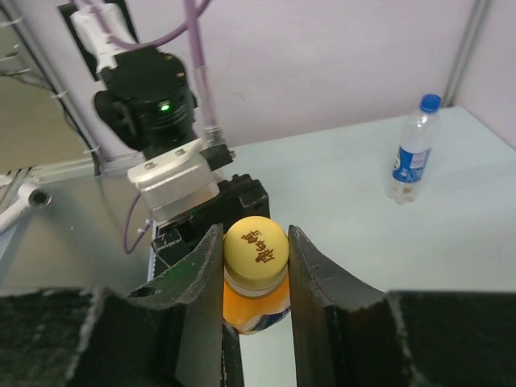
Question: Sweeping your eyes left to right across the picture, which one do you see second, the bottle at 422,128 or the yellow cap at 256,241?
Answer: the bottle

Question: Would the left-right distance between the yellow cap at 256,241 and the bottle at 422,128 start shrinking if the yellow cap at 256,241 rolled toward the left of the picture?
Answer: no

